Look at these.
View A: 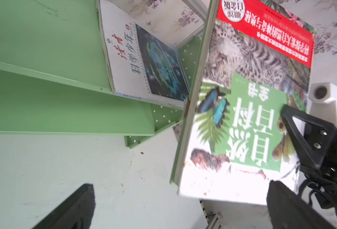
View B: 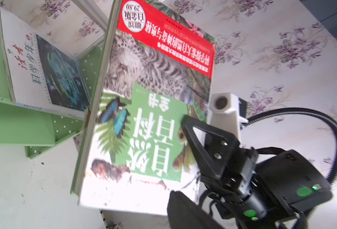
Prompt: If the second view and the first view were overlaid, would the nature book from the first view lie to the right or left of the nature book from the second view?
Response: Right.

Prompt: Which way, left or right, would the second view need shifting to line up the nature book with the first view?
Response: Right.

